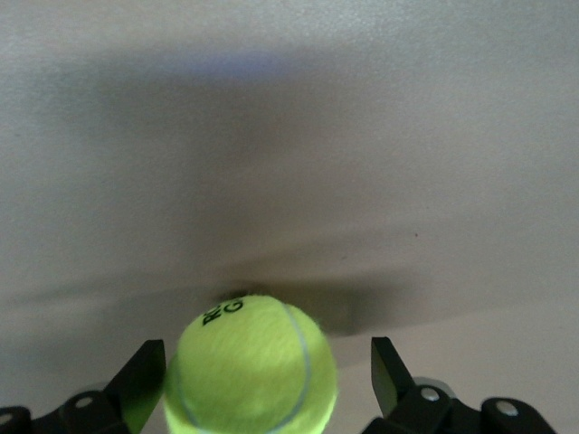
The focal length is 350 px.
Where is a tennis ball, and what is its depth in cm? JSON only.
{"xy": [251, 368], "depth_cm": 12.2}
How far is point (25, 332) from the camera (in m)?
0.169
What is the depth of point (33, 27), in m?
0.114
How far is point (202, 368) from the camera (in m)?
0.124
